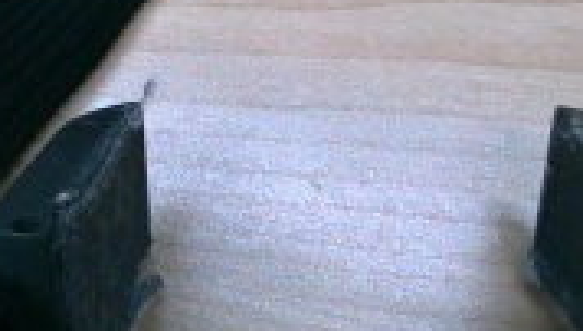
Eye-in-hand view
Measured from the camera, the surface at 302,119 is 11.6 cm away.
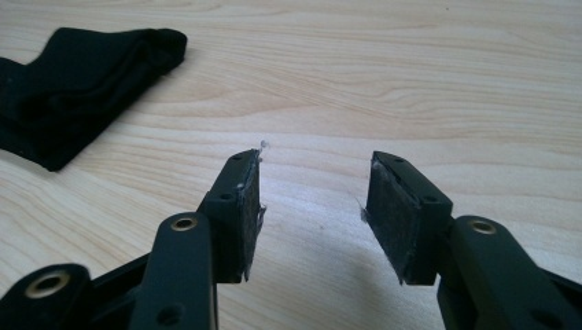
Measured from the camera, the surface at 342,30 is 21.7 cm away.
